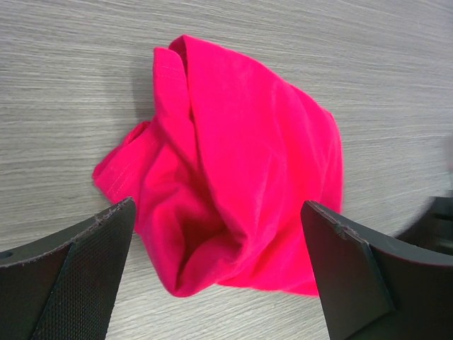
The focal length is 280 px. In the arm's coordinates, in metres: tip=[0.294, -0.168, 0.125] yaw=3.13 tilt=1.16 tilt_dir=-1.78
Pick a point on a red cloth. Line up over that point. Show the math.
Red cloth: at (236, 146)
Going straight down, the gripper lands at: (189, 213)
Offset right in the image ≈ 0.029 m
Offset up in the image ≈ 0.048 m
Image right, in the arm's axes = (cos(yaw), sin(yaw)) = (cos(3.13), sin(3.13)) = (-1.000, 0.012)
Image up, in the arm's axes = (-sin(yaw), cos(yaw)) = (-0.012, -1.000)
Move = offset right × image right + offset up × image up = 0.029 × (-1.000, 0.012) + 0.048 × (-0.012, -1.000) = (-0.030, -0.048) m
New position = tip + move = (0.294, -0.168) + (-0.030, -0.048) = (0.264, -0.216) m
Length of the move = √((-0.030)² + (-0.048)²) = 0.057 m
Lined up to begin with (within 0.02 m)? 0.057 ≥ 0.02, so no
